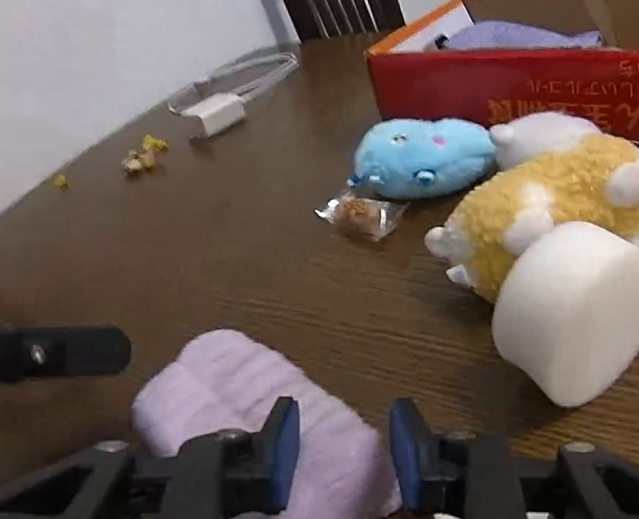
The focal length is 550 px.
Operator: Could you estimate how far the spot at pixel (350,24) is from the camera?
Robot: 1.057 metres
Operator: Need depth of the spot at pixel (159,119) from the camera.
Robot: 0.692 metres
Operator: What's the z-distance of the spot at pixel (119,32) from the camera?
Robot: 0.704 metres
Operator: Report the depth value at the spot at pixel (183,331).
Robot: 0.285 metres
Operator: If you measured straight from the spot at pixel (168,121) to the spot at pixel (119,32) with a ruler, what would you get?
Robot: 0.181 metres
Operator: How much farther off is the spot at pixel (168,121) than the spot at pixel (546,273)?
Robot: 0.508 metres
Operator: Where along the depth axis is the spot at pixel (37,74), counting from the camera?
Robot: 0.616 metres
